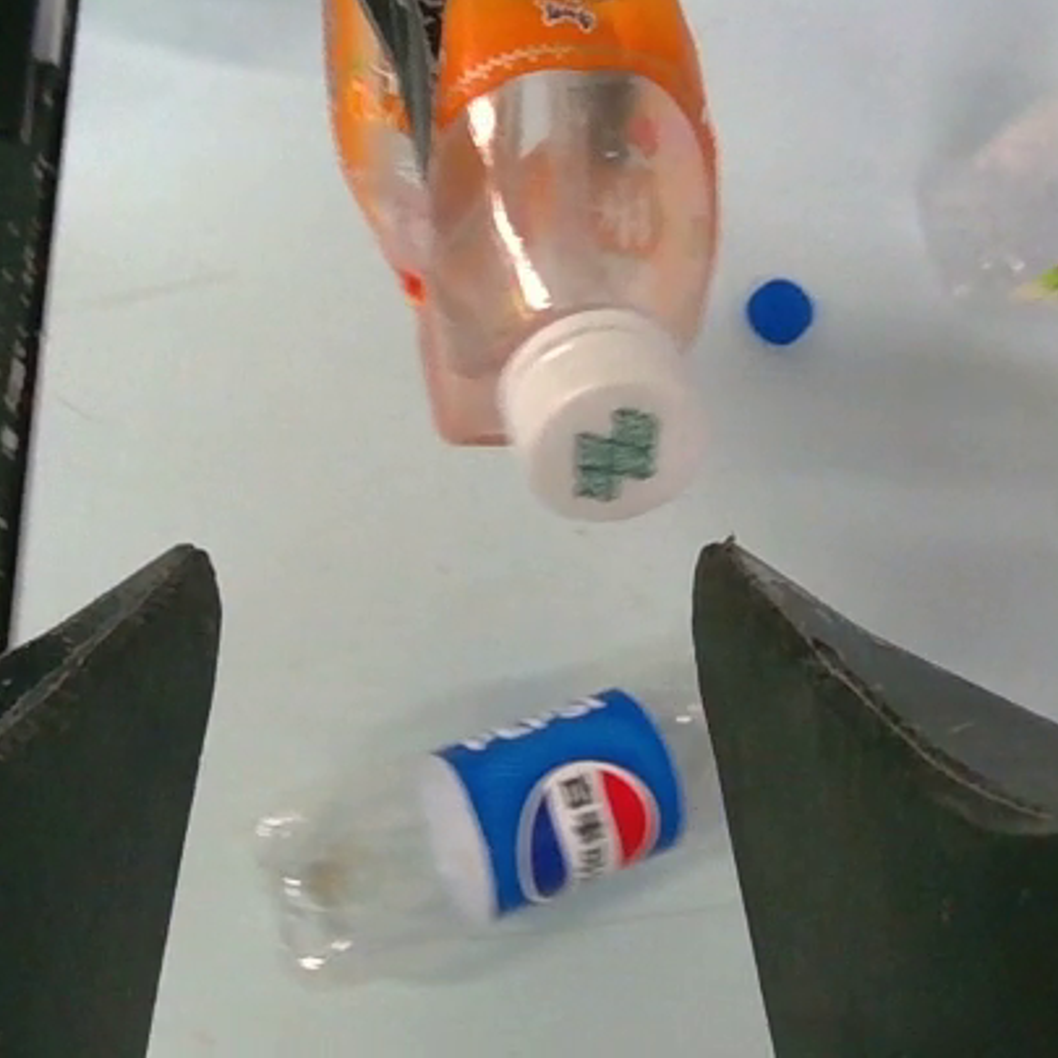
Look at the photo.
width of the white cap at column 604, row 419 in scene	28 millimetres.
the white cap at column 604, row 419 depth from viewpoint	167 millimetres.
depth at the Pepsi bottle at column 450, row 842	366 millimetres.
